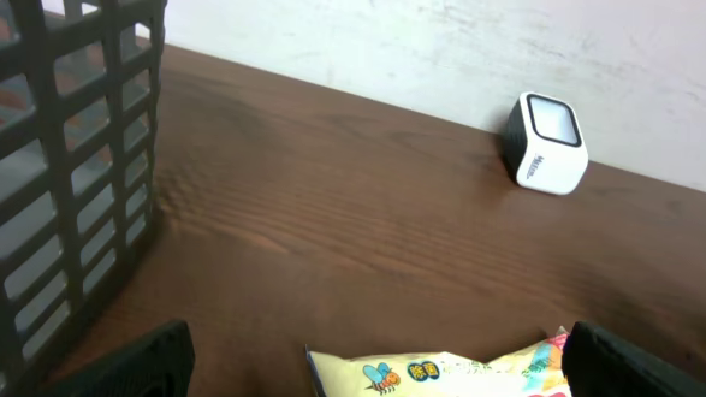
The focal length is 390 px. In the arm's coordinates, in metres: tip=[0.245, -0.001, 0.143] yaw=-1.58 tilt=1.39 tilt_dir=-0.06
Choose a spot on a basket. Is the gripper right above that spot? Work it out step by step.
Basket: pixel (72, 64)
Going straight down, the gripper lands: below the picture
Error right in the picture ≈ -0.118 m
Error up in the picture ≈ 0.089 m
Picture right, in the arm's axes = (cos(yaw), sin(yaw)) = (cos(-1.58), sin(-1.58)) = (-0.009, -1.000)
Picture up, in the arm's axes = (-sin(yaw), cos(yaw)) = (1.000, -0.009)
Move = error right · picture right + error up · picture up = -0.118 · (-0.009, -1.000) + 0.089 · (1.000, -0.009) = (0.090, 0.117) m
Target = tip + move = (0.245, -0.001) + (0.090, 0.117) = (0.335, 0.116) m
Length of the move = √(0.090² + 0.117²) = 0.148 m
Lined up (within 0.02 m)? 0.148 ≥ 0.02, so no
